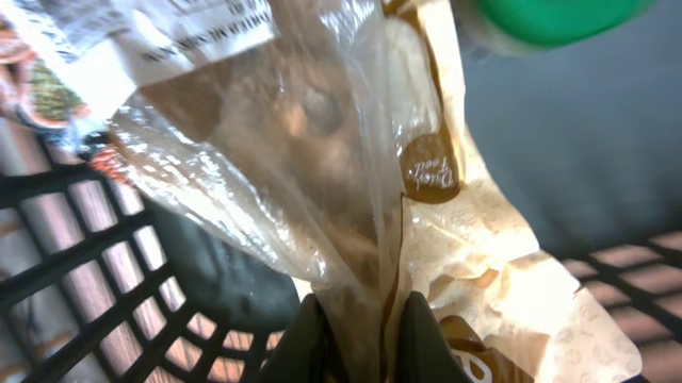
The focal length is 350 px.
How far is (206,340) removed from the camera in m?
0.21

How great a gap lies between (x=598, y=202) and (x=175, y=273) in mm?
273

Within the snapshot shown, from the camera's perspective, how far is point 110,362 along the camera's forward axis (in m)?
0.16

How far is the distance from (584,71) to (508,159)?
0.215ft

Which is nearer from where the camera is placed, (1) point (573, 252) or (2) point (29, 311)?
(2) point (29, 311)

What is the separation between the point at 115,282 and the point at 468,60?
22.6cm

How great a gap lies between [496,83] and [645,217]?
0.13m

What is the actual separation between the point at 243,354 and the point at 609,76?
276mm

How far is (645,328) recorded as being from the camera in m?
0.16

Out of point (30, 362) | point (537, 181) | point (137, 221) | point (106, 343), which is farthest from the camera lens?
point (537, 181)

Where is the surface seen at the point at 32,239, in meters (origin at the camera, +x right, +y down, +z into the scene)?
(-0.127, 0.019, 0.140)

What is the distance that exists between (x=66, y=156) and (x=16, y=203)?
0.111ft

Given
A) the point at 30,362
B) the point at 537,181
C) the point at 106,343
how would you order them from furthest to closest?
the point at 537,181, the point at 106,343, the point at 30,362

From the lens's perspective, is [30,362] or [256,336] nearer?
[30,362]

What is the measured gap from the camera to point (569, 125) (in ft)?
0.69

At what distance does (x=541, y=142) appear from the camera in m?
0.21

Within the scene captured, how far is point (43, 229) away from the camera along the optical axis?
145 mm

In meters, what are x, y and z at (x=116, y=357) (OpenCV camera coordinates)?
(-0.108, 0.079, 0.164)

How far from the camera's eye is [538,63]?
0.20 metres

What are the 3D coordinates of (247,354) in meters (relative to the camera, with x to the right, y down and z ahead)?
(-0.058, 0.099, 0.210)

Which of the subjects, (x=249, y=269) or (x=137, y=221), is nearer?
(x=137, y=221)

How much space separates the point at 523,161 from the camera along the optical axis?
21.5cm

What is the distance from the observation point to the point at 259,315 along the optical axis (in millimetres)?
236
